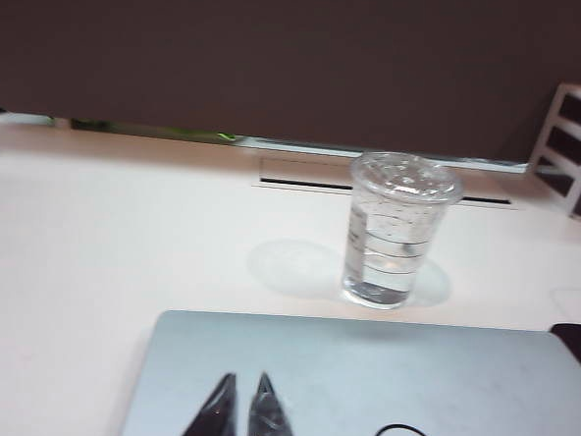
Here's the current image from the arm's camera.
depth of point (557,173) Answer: It's about 67.9 cm away.
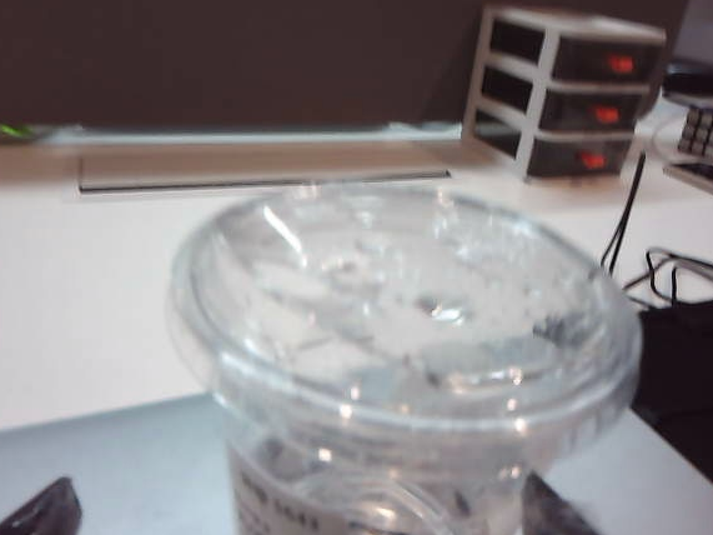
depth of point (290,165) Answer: It's about 59.8 cm away.
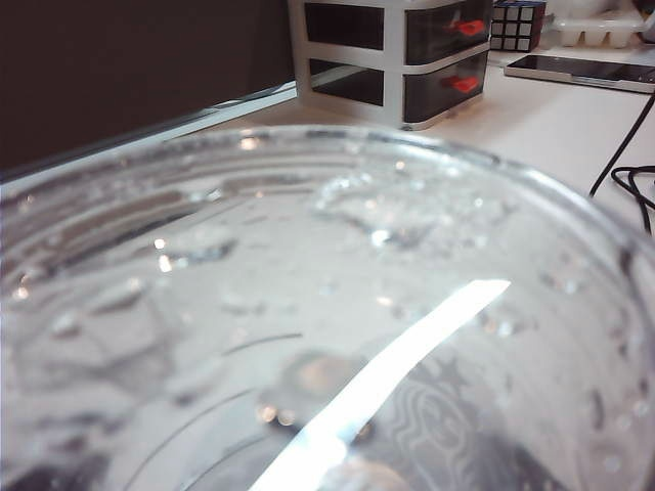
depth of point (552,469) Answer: It's about 15.8 cm away.
